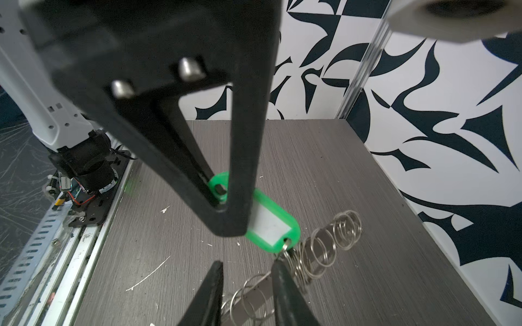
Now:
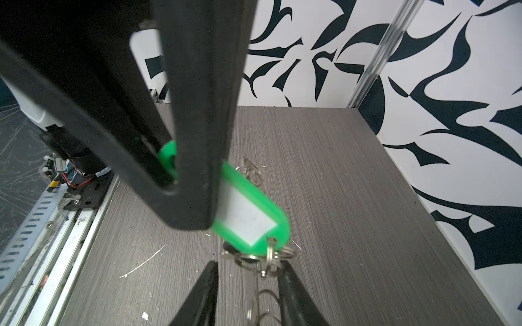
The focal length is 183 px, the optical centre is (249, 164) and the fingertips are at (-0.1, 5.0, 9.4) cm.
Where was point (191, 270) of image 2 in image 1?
[195, 280]
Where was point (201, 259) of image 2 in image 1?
[204, 269]
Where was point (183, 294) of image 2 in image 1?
[188, 303]
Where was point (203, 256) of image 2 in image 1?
[206, 266]
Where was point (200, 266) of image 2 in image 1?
[203, 275]
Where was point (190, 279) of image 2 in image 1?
[195, 288]
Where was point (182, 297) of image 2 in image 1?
[186, 306]
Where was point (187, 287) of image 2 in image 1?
[192, 296]
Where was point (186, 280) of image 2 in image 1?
[191, 289]
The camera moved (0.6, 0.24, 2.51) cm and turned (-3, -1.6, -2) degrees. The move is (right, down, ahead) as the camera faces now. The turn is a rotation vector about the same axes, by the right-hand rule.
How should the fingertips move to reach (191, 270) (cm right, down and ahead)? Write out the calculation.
Match in image 1: (195, 280)
Lens distortion: small
Corrected for the turn = (195, 280) rotated by (3, 1.6, 2) degrees = (198, 264)
Parallax in x = 198 - 191 = 7 px, too small to triangulate
Estimated depth ≈ 31.5 cm
Right of the camera ≈ -10.0 cm
Down from the camera ≈ 17.0 cm
From the fingertips = (right, down, depth) - fingertips = (-10.0, 17.0, 31.5) - (-0.1, 5.0, 9.4) = (-9.9, 12.0, 22.1) cm
Between the fingers? no
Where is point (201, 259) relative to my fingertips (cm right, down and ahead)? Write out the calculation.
Match in image 1: (204, 269)
Lens distortion: small
Corrected for the turn = (204, 269) rotated by (3, 1.6, 2) degrees = (207, 255)
Parallax in x = 207 - 201 = 6 px, too small to triangulate
Estimated depth ≈ 32.6 cm
Right of the camera ≈ -8.6 cm
Down from the camera ≈ 15.8 cm
From the fingertips = (right, down, depth) - fingertips = (-8.6, 15.8, 32.6) - (-0.1, 5.0, 9.4) = (-8.5, 10.8, 23.2) cm
Between the fingers? no
